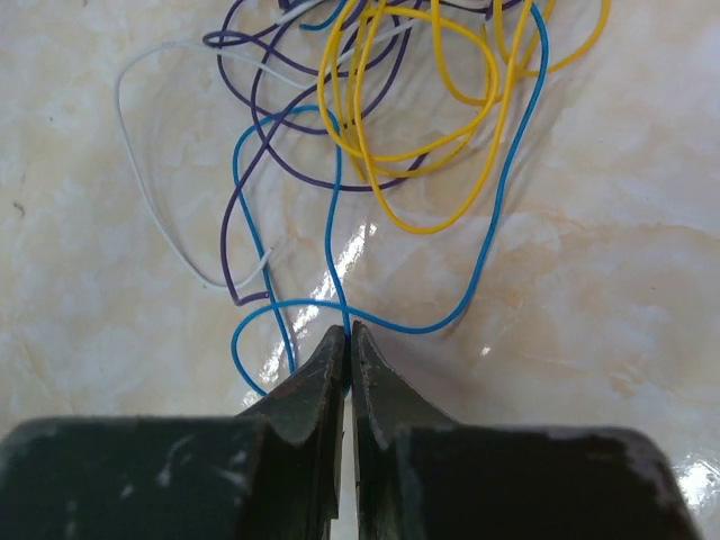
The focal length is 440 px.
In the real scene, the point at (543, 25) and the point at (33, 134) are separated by 243 mm, point to point.
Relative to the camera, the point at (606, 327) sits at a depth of 130 mm.
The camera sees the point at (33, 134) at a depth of 224 mm.
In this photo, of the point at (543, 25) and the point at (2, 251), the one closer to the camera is the point at (543, 25).
